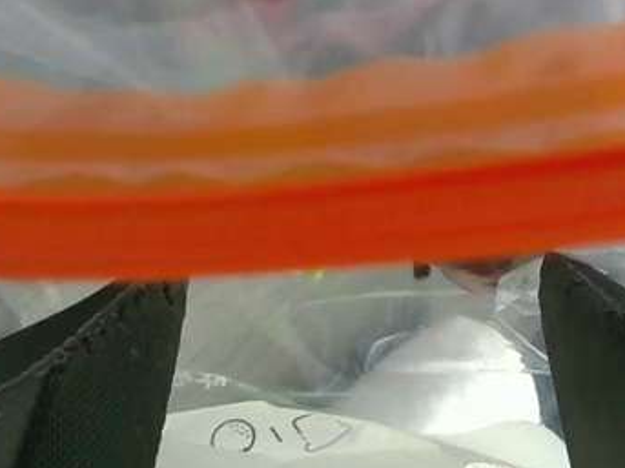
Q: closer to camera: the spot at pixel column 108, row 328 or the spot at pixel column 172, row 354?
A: The spot at pixel column 108, row 328.
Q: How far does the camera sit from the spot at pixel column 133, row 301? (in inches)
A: 4.7 in.
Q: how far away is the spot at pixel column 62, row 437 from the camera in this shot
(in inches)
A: 3.7 in.
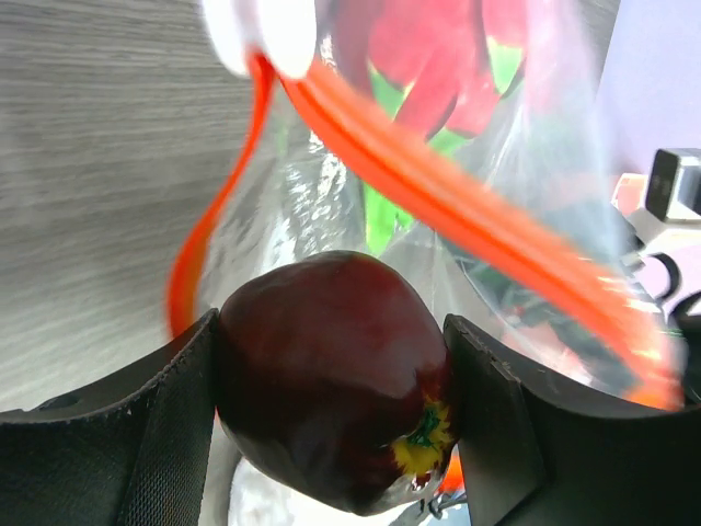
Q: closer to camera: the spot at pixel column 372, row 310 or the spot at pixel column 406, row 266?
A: The spot at pixel column 372, row 310.
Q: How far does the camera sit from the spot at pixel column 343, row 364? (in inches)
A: 4.1 in.
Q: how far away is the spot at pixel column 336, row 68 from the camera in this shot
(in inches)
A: 8.6 in.
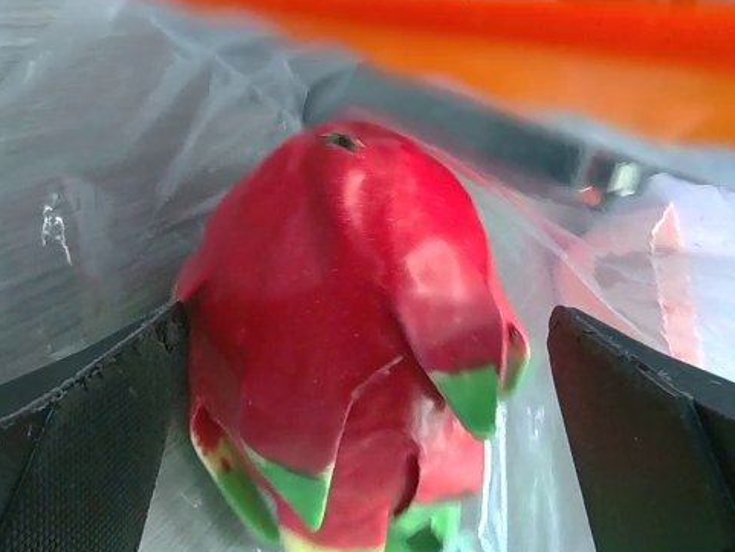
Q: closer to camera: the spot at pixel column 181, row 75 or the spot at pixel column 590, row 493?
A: The spot at pixel column 590, row 493.
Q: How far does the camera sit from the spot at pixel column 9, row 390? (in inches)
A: 3.7 in.
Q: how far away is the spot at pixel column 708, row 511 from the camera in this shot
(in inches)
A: 3.2 in.
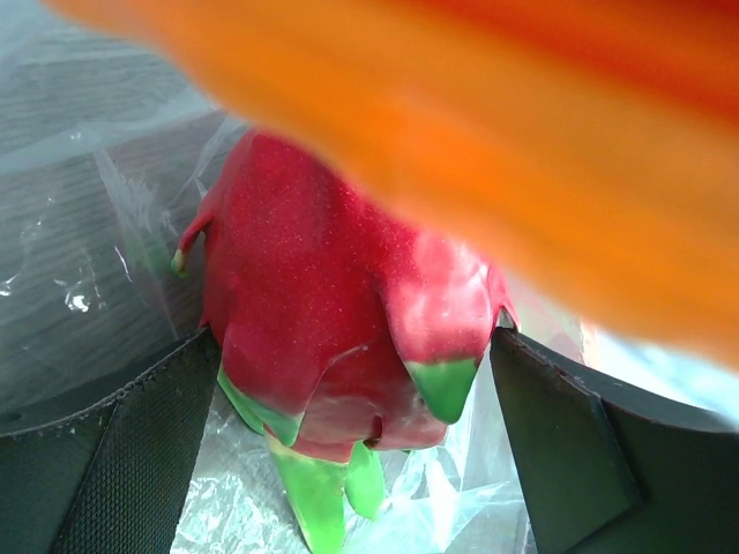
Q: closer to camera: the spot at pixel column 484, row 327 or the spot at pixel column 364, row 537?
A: The spot at pixel column 484, row 327.
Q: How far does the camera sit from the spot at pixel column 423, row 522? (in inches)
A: 11.1 in.
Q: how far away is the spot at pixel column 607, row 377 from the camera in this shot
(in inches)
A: 3.9 in.
